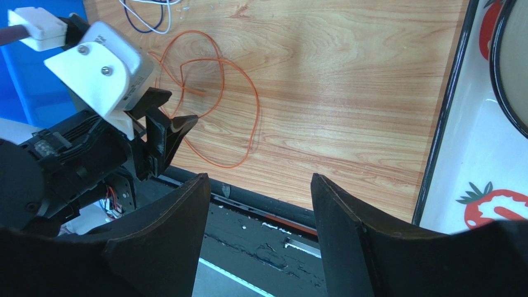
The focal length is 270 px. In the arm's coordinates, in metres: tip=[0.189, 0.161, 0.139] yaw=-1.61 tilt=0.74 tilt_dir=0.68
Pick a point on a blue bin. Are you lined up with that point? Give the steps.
Blue bin: at (35, 100)
Going straight down, the gripper lands at: (330, 124)
Offset right in the image ≈ -0.366 m
Offset up in the image ≈ 0.010 m
Image right, in the arm's axes = (cos(yaw), sin(yaw)) = (cos(-1.61), sin(-1.61)) = (-0.039, -0.999)
Image up, in the arm's axes = (-sin(yaw), cos(yaw)) = (0.999, -0.039)
Move = offset right × image right + offset up × image up = -0.366 × (-0.039, -0.999) + 0.010 × (0.999, -0.039) = (0.024, 0.365) m
Target = tip + move = (0.189, 0.161) + (0.024, 0.365) = (0.213, 0.526) m
Length of the move = √(0.024² + 0.365²) = 0.366 m
Lined up (within 0.02 m)? 0.366 ≥ 0.02, so no
